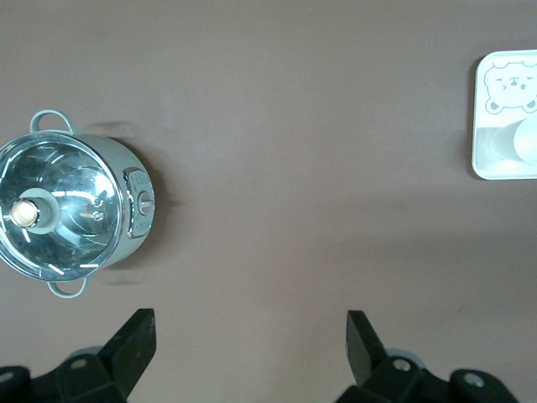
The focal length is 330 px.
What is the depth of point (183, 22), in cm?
59.6
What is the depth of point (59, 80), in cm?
62.3
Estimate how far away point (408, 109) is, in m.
0.589
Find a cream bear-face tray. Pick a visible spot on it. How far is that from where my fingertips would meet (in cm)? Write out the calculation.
Where the fingertips would meet: pixel (250, 328), depth ≈ 16.4 cm
Cream bear-face tray: pixel (504, 153), depth ≈ 54.9 cm
Forward = object depth - fingertip depth = 54.9 - 16.4 = 38.5 cm
Right of the fingertips ≈ 40.8 cm
Down from the fingertips ≈ -15.1 cm
Total distance = sqrt(forward^2 + right^2 + down^2) = sqrt(38.5^2 + 40.8^2 + (-15.1)^2) = 58.1 cm
